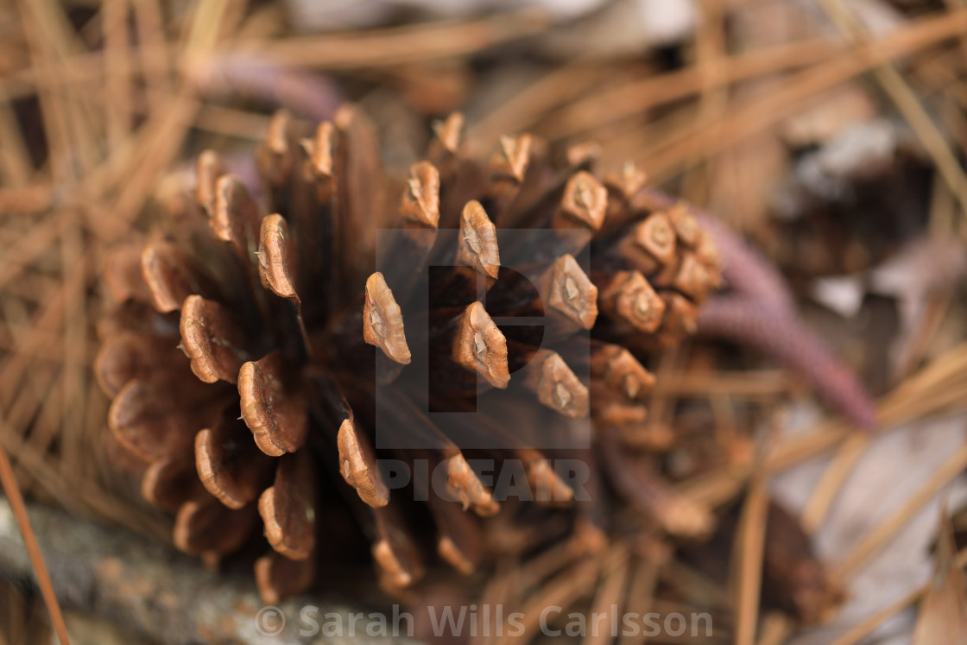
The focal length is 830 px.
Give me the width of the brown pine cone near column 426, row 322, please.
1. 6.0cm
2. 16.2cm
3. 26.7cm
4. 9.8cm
1. 6.0cm
